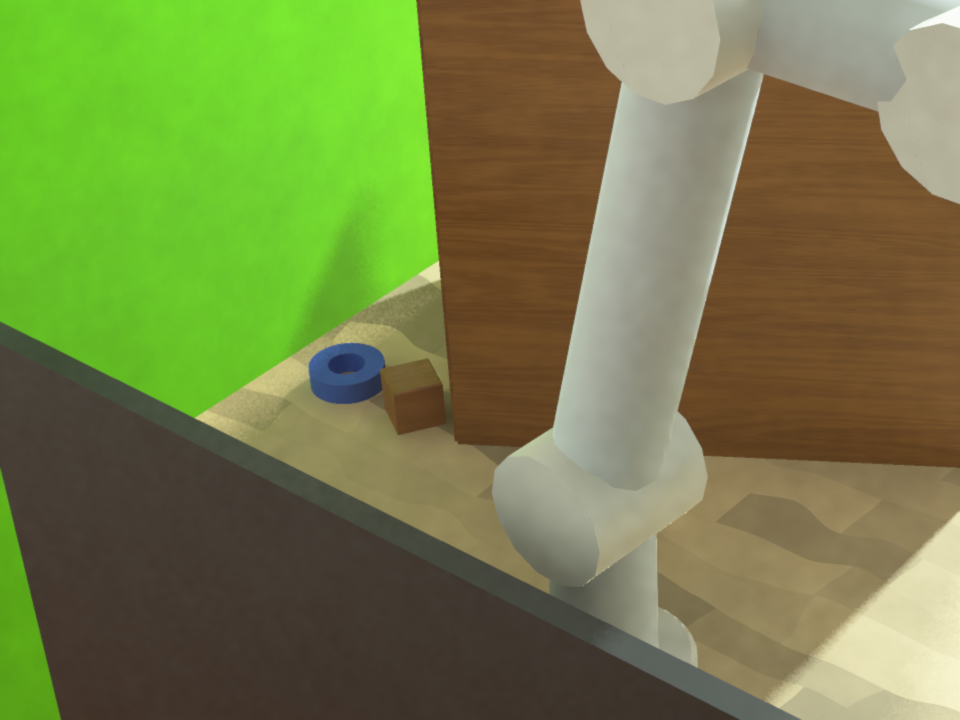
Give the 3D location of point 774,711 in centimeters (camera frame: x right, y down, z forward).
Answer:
(16.2, 19.3, 112.8)

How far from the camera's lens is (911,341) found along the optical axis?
5.059ft

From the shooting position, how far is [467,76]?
1.48m

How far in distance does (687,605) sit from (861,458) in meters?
0.22

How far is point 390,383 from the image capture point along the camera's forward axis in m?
1.67

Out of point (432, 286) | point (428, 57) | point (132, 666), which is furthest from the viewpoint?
point (432, 286)

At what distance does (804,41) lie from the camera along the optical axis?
1.01 metres

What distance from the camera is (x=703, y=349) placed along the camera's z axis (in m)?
1.58

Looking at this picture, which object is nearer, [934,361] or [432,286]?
[934,361]

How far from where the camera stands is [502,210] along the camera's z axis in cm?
153.7

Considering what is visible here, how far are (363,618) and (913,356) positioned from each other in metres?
0.49

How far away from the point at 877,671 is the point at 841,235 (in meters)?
0.32

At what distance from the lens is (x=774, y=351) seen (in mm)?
1567

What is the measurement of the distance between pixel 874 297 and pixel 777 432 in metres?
0.14

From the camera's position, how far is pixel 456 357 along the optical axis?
1.62m

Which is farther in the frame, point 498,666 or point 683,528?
point 683,528

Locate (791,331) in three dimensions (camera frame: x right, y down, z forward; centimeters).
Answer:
(23.5, -2.2, 155.4)

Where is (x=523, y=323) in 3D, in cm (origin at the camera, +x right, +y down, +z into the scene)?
(3.4, -2.8, 159.1)

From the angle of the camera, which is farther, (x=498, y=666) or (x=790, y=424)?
(x=790, y=424)

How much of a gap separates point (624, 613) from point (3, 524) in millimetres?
827

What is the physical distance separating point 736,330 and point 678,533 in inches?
6.30

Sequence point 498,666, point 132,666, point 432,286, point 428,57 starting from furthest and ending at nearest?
point 432,286 → point 132,666 → point 428,57 → point 498,666

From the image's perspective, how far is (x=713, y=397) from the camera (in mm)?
1600
